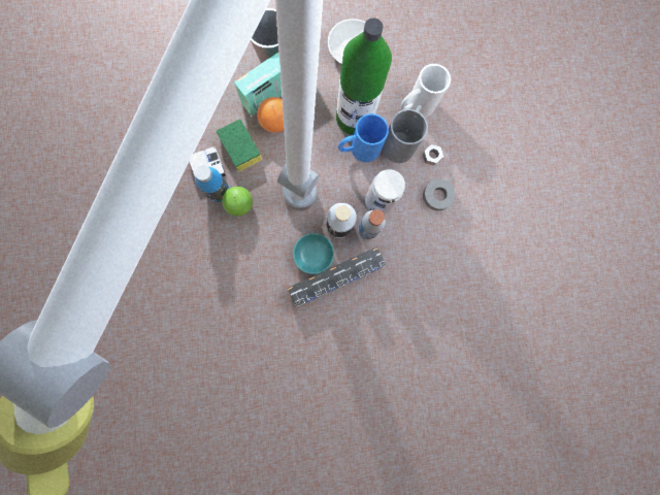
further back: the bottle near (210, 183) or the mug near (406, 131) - the mug
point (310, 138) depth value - 608 millimetres
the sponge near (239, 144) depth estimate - 883 millimetres
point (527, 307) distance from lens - 891 millimetres
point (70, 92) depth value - 925 millimetres
